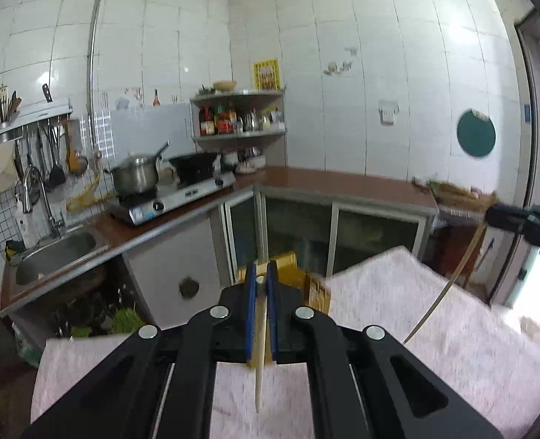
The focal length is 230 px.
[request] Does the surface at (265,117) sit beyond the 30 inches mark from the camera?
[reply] yes
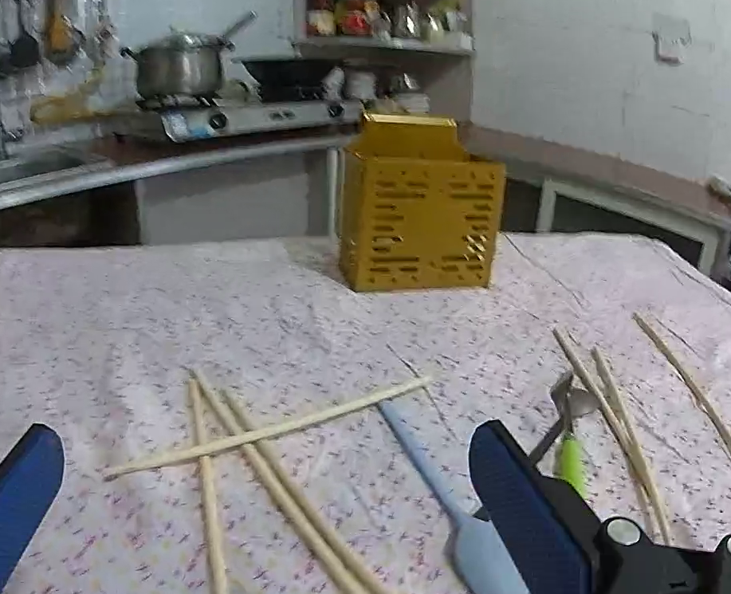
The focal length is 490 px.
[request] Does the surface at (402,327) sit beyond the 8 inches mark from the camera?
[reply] yes
